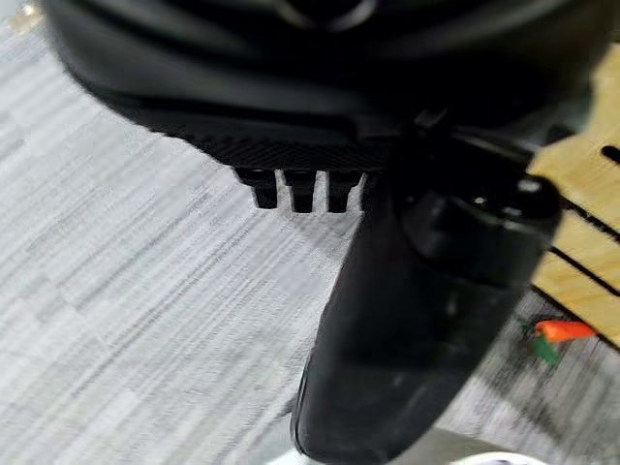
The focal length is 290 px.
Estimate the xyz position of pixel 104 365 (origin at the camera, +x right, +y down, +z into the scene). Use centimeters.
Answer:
(-44.1, 23.8, 58.4)

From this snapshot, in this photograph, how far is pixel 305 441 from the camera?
103 mm

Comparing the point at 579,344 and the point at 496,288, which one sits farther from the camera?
the point at 579,344

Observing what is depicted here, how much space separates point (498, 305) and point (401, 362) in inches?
0.98

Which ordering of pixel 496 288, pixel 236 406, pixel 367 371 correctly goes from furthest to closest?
1. pixel 236 406
2. pixel 367 371
3. pixel 496 288

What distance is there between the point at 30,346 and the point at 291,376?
1.778 feet

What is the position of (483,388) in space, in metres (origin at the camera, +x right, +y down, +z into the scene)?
(0.303, 0.275, 0.568)

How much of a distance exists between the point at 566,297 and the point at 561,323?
0.092 metres

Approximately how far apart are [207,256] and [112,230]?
0.240m

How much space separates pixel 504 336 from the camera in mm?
599

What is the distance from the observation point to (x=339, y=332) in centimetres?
7.3

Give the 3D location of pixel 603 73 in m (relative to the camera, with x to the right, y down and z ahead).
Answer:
(0.245, -0.153, 0.257)

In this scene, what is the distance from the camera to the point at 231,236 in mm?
674

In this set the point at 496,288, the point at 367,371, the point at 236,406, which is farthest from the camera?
the point at 236,406

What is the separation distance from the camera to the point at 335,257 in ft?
2.151

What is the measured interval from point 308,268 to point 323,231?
0.314 ft

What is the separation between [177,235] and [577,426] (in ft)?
2.945

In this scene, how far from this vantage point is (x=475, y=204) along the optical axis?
4.8 centimetres

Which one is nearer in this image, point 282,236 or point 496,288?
point 496,288

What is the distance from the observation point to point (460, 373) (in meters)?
0.066

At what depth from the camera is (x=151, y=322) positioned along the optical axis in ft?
2.003

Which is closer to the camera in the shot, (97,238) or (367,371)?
(367,371)

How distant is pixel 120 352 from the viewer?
1.941ft
